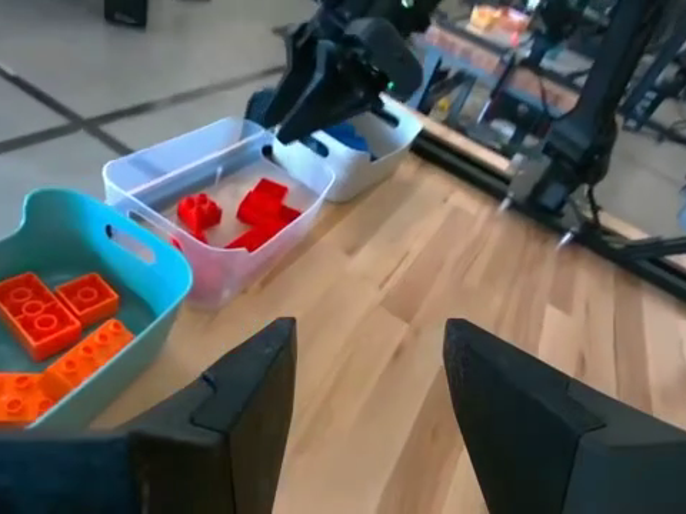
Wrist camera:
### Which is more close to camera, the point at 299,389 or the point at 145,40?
The point at 299,389

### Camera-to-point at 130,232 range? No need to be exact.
13 inches

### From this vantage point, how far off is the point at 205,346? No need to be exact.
15 inches

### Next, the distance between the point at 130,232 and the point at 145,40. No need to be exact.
124 inches

